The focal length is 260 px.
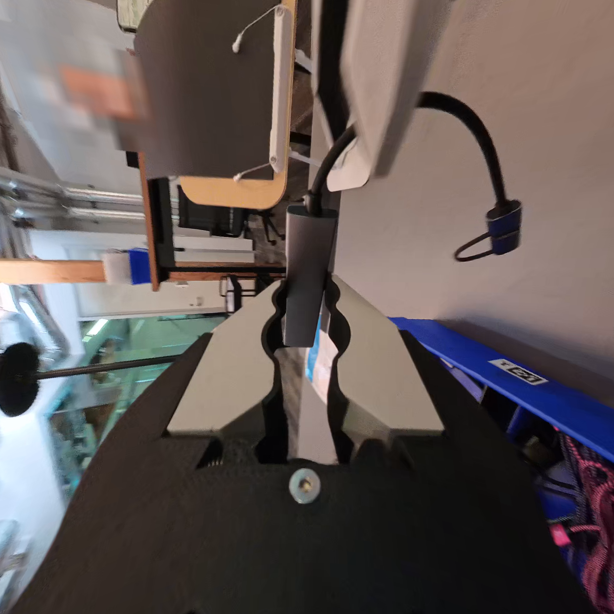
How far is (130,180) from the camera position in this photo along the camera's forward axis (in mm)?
3732

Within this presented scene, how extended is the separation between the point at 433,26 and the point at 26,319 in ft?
13.592

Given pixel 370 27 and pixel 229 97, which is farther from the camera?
pixel 229 97

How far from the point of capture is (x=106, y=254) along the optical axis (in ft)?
4.689

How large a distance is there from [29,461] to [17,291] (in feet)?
5.527

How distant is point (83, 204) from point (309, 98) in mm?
3465

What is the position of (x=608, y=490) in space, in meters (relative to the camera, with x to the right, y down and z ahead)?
(0.183, 0.111, 0.156)

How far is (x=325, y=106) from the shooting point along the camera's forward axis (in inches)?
4.14

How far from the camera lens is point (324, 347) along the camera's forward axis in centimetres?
68.8

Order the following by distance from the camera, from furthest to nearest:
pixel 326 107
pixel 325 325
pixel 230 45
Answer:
pixel 325 325, pixel 230 45, pixel 326 107

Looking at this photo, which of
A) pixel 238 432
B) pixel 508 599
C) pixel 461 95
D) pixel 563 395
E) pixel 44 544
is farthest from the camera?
pixel 44 544

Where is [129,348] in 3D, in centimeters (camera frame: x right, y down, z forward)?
(-298.5, 68.9, 432.0)

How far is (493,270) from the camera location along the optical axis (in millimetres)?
295

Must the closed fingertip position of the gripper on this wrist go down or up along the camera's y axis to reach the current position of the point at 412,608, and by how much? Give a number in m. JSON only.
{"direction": "down", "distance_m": 0.058}

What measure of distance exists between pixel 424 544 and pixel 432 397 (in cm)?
3.5

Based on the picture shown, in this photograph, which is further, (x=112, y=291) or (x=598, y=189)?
(x=112, y=291)

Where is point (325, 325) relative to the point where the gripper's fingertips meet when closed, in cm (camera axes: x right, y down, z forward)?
(4.8, 6.2, 51.6)

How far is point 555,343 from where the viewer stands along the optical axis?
0.813 feet

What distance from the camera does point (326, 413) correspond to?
725 mm

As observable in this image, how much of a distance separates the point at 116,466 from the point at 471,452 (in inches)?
3.08

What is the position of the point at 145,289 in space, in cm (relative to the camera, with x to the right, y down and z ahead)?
(-234.3, -25.3, 373.4)

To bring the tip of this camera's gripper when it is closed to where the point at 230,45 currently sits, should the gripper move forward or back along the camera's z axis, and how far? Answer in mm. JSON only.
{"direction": "forward", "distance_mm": 267}

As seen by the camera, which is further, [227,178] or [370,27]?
[227,178]

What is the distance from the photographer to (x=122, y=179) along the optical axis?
3.688 metres

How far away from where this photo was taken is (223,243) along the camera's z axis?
12.985 ft

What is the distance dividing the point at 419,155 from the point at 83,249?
4.232m

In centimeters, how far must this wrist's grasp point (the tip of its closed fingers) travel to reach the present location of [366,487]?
11.5
